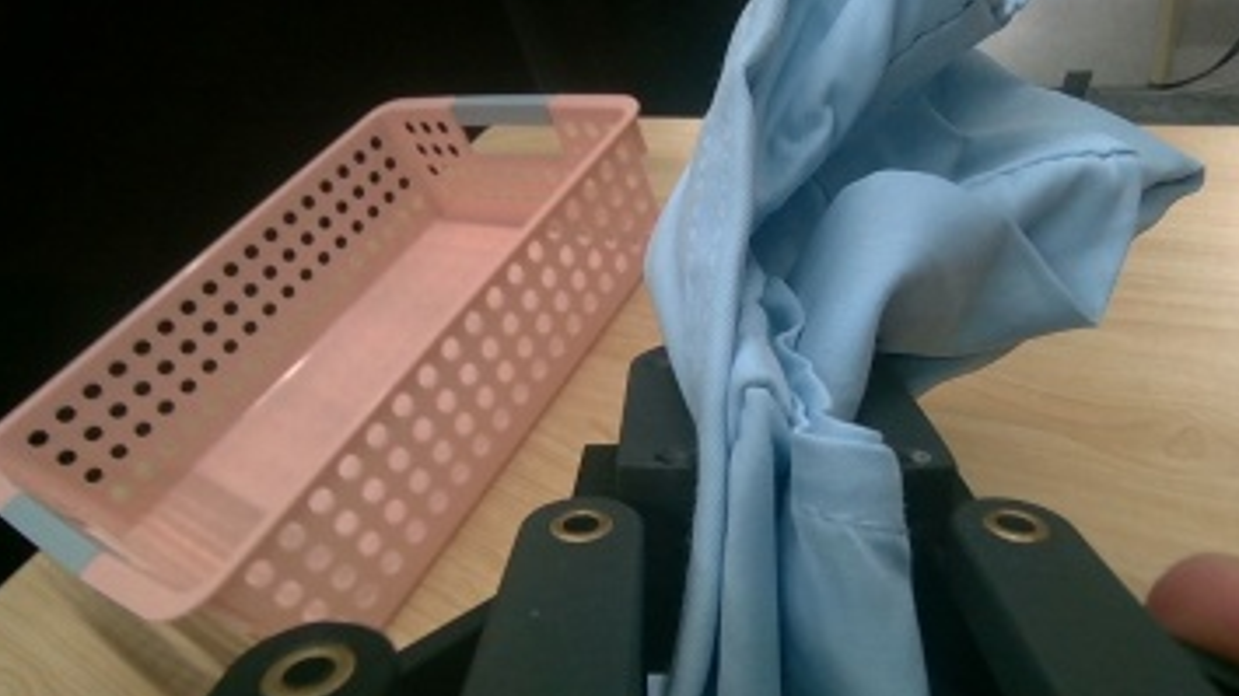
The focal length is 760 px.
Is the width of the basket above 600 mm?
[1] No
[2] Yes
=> [1]
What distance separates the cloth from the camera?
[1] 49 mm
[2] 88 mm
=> [2]
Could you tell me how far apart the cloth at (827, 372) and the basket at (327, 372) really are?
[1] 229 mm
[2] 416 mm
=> [2]
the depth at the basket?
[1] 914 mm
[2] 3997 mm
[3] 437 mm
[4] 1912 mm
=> [3]
